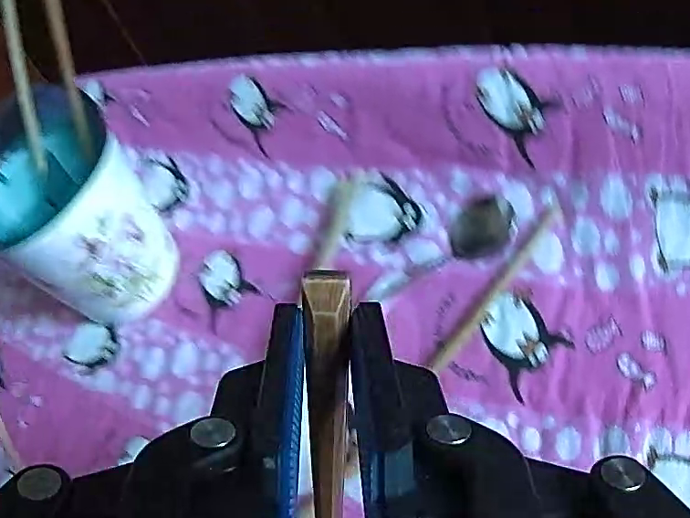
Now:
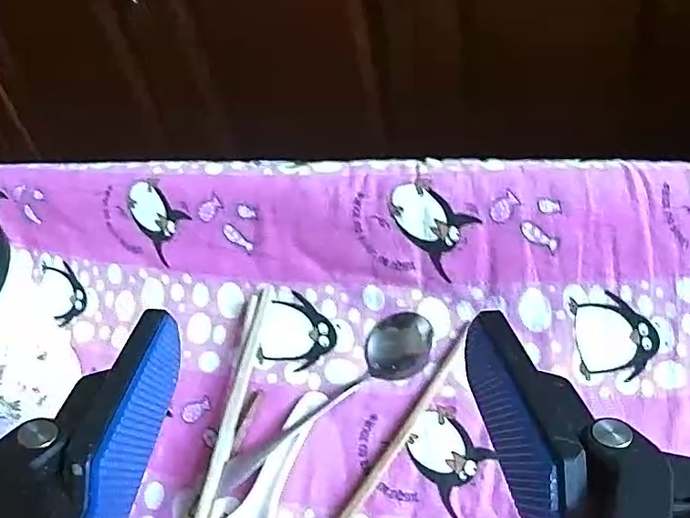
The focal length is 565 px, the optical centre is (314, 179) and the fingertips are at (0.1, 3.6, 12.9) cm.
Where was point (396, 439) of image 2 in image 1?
[472, 319]
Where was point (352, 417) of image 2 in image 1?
[431, 297]
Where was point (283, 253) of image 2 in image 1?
[374, 139]
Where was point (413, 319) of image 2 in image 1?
[496, 202]
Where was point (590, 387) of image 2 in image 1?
[666, 282]
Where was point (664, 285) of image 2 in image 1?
out of view
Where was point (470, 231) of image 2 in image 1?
[554, 118]
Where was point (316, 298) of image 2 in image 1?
[404, 181]
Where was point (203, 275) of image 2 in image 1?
[299, 162]
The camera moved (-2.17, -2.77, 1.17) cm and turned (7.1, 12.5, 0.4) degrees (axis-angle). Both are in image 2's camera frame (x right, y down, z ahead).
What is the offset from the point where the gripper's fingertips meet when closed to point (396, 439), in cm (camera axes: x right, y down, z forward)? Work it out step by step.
In image 1: (472, 319)
Lens distortion: too large to triangulate
Estimated depth ≈ 27.2 cm
Right of the camera ≈ 4.3 cm
Down from the camera ≈ 13.6 cm
Offset = (right, down, depth) − fingertips = (4.3, 13.6, 27.2) − (0.1, 3.6, 12.9) = (4.2, 10.0, 14.3) cm
Would the fingertips close on that exact spot? no
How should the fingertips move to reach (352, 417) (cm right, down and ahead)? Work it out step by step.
In image 1: (431, 297)
Lens distortion: too large to triangulate
Estimated depth ≈ 28.9 cm
Right of the camera ≈ 2.1 cm
Down from the camera ≈ 13.0 cm
Offset = (right, down, depth) − fingertips = (2.1, 13.0, 28.9) − (0.1, 3.6, 12.9) = (2.0, 9.4, 16.0) cm
Would the fingertips close on that exact spot? no
